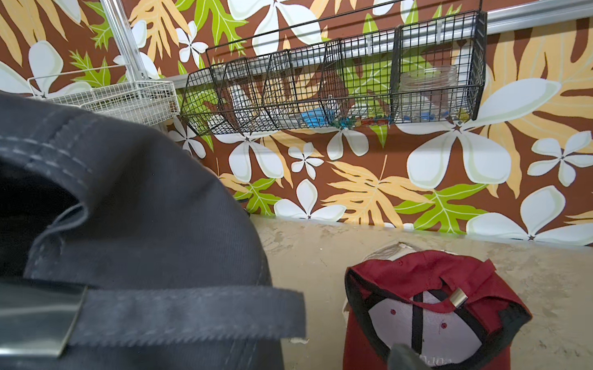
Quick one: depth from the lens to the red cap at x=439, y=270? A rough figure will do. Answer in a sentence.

From the lens, the red cap at x=439, y=270 is about 404 mm away.

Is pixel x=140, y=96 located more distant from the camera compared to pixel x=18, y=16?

yep

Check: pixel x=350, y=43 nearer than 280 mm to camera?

nope

